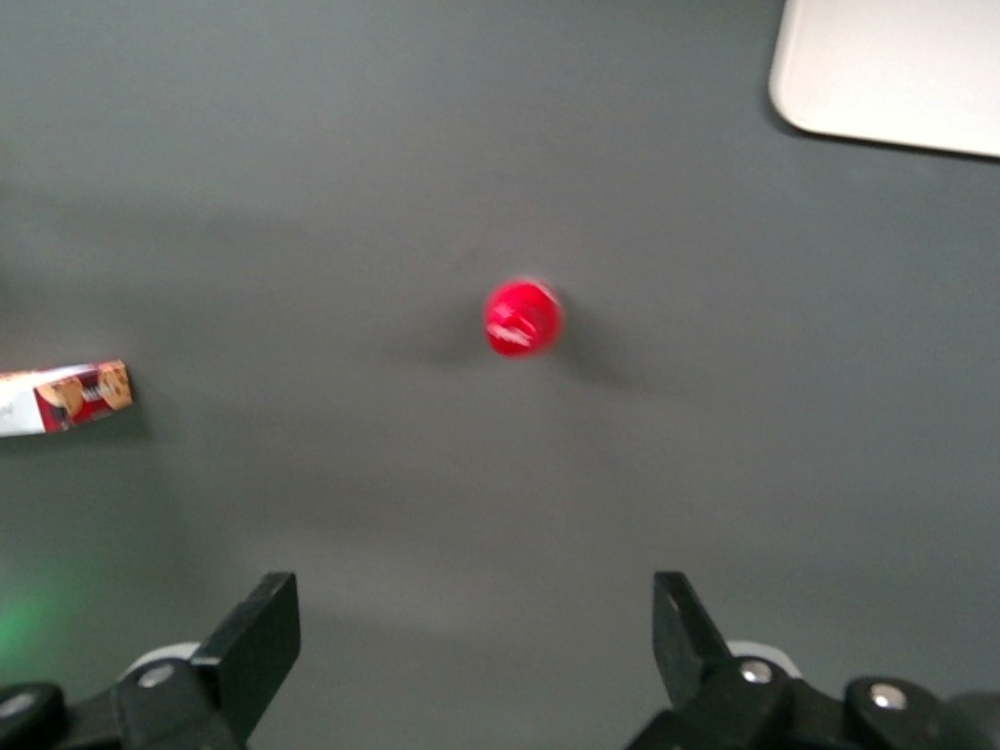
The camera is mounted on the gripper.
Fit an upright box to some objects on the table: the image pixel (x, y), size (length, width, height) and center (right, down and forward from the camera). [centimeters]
- red bottle cap: [522, 316]; [5.2, 4.5, 12.7]; [2.1, -4.8, 47.0] cm

